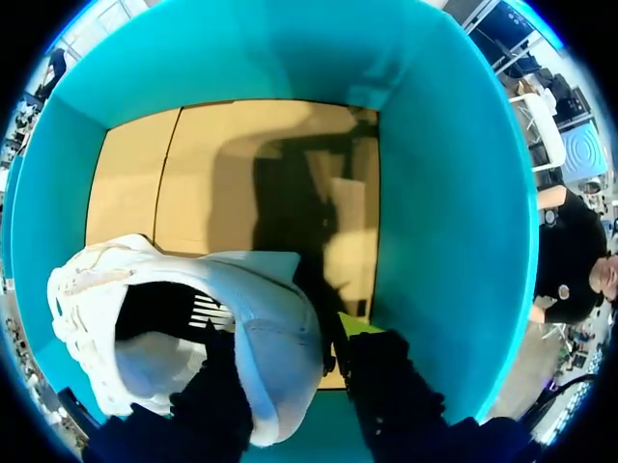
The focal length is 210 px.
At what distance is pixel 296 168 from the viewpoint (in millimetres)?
166

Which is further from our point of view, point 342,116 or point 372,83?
point 342,116

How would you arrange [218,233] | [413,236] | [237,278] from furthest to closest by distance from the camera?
[218,233], [413,236], [237,278]

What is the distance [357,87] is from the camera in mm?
141

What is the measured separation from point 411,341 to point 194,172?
0.703ft

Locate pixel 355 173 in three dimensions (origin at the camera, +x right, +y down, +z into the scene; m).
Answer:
(0.042, -0.055, 0.169)

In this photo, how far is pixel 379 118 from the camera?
170 mm

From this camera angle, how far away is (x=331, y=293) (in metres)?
0.163

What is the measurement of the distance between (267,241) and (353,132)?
12.7 cm

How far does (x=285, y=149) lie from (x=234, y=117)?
65mm

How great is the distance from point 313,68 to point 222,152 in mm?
108

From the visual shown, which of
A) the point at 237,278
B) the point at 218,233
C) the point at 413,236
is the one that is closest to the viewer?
the point at 237,278

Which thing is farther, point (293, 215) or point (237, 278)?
point (293, 215)

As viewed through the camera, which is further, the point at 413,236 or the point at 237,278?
the point at 413,236

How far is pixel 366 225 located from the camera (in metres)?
0.167

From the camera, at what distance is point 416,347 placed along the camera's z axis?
93mm

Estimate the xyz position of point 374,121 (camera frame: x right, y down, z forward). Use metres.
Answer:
(0.066, -0.115, 0.172)

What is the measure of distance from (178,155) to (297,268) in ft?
0.517

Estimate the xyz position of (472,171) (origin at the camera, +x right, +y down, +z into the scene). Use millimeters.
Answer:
(73, -29, 65)

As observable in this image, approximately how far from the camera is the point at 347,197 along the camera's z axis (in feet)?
0.548

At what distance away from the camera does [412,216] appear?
0.118 m

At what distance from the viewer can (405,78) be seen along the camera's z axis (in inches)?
4.40

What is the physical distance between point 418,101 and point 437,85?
25mm
